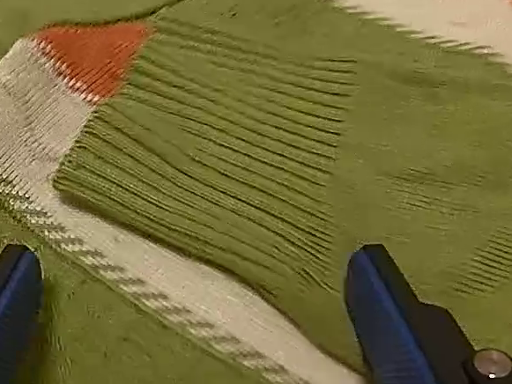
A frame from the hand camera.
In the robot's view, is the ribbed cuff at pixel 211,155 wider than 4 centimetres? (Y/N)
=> Y
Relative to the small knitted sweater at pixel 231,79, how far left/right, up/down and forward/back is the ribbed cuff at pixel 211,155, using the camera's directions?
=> left 0.6 centimetres; down 2.1 centimetres; back 1.6 centimetres
